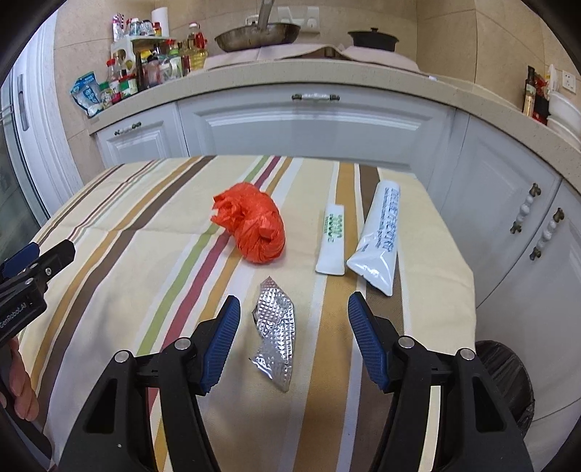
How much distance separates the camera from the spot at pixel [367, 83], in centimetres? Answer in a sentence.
Seen from the camera, the spot at pixel [367, 83] lies at a depth of 41.8 centimetres.
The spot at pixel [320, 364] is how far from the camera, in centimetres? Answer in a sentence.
The spot at pixel [320, 364] sits 12.5 centimetres from the camera.
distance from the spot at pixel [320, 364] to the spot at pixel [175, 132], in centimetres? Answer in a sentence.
A straight line from the spot at pixel [320, 364] to the spot at pixel [175, 132] would be 68.3 centimetres long.
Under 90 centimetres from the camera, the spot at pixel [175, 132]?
yes
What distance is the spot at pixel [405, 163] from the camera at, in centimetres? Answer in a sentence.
From where the picture was taken, the spot at pixel [405, 163] is about 58.5 centimetres away.
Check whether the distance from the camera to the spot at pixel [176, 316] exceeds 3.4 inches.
yes
